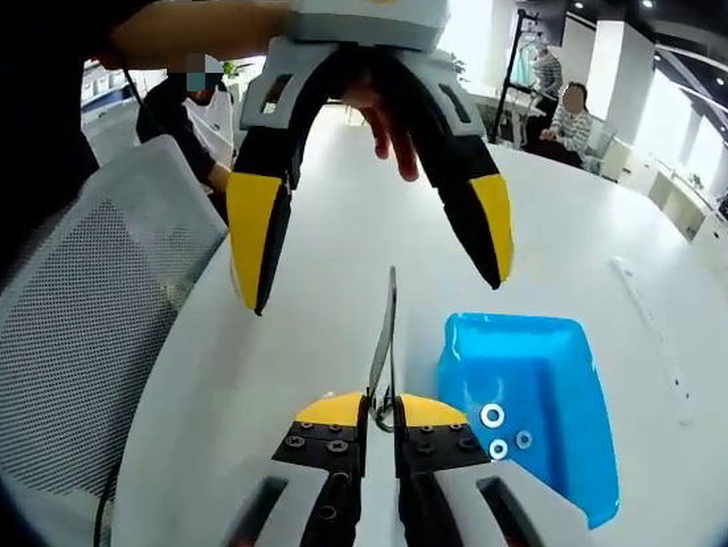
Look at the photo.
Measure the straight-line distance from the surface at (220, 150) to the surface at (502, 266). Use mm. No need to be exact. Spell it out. Eight hundred thirty-two millimetres.
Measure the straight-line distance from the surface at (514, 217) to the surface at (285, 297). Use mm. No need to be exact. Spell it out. Three hundred forty-four millimetres.
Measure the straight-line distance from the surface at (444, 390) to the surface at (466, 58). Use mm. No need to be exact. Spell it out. Three thousand six hundred forty-six millimetres.
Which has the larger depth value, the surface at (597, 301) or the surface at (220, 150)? The surface at (220, 150).
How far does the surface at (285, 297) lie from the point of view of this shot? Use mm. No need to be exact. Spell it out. Two hundred sixty-one millimetres.
